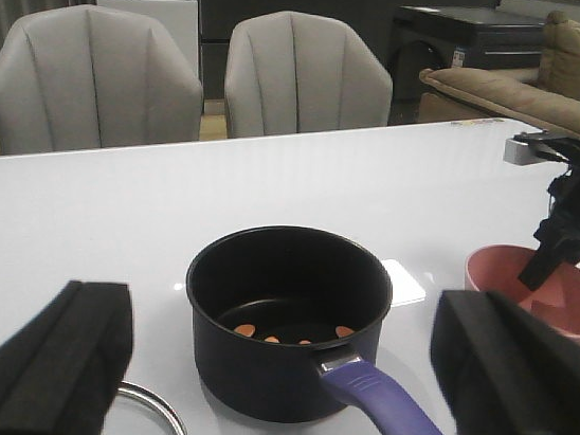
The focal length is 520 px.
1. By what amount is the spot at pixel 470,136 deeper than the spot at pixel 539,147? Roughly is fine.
0.57 m
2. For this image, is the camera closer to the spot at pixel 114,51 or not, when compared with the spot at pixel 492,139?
no
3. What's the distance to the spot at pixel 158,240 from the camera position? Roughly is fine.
0.63 m
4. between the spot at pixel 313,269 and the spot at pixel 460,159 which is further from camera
the spot at pixel 460,159
